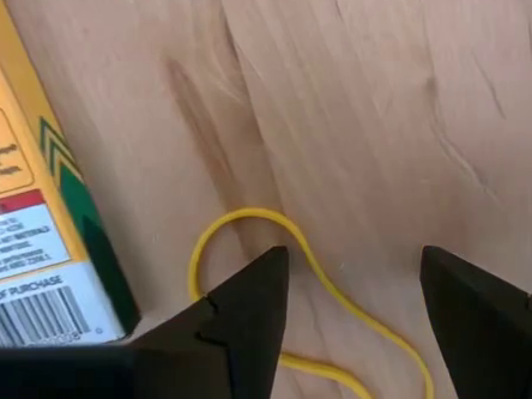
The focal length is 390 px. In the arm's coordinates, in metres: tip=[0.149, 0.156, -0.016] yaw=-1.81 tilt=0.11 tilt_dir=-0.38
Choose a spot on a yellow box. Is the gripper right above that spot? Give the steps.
Yellow box: at (35, 291)
Where the gripper would land: (360, 264)
Gap right in the image ≈ -0.081 m
Gap up in the image ≈ 0.000 m
Image right, in the arm's axes = (cos(yaw), sin(yaw)) = (cos(-1.81), sin(-1.81)) = (-0.237, -0.972)
Image up, in the arm's axes = (-sin(yaw), cos(yaw)) = (0.972, -0.237)
Move = gap right * image right + gap up * image up = -0.081 * (-0.237, -0.972) + 0.000 * (0.972, -0.237) = (0.019, 0.079) m
Goal = tip + move = (0.149, 0.156) + (0.019, 0.079) = (0.168, 0.235) m
Distance to move = sqrt(0.019^2 + 0.079^2) = 0.081 m
Lined up (within 0.02 m)? 0.081 >= 0.02, so no
